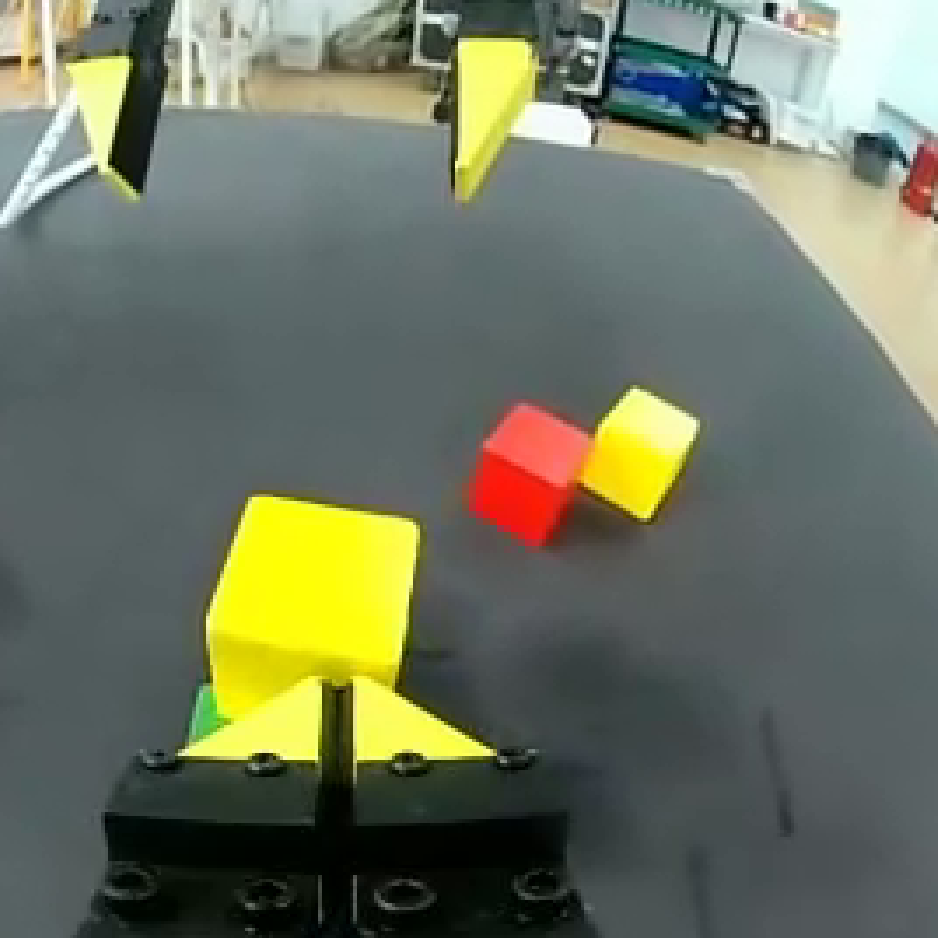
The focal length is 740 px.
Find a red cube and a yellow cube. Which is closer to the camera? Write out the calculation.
Red cube: at (533, 456), depth: about 23.6 cm
Yellow cube: at (316, 582), depth: about 11.5 cm
Compare the depths: 11.5 < 23.6
Closer to the camera: yellow cube
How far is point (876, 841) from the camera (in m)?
0.152
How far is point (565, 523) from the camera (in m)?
0.251
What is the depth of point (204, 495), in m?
0.247
